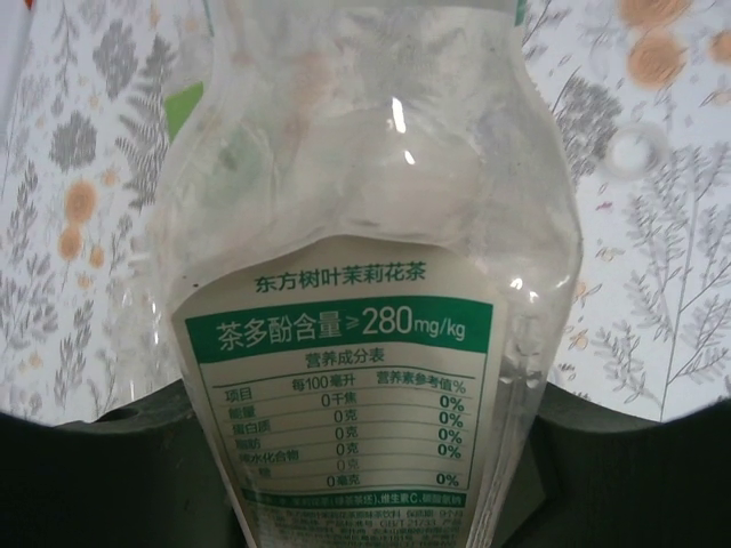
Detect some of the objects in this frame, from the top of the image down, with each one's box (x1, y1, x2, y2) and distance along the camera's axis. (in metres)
green object: [164, 82, 204, 142], 0.319 m
white plastic ring: [603, 123, 670, 180], 0.274 m

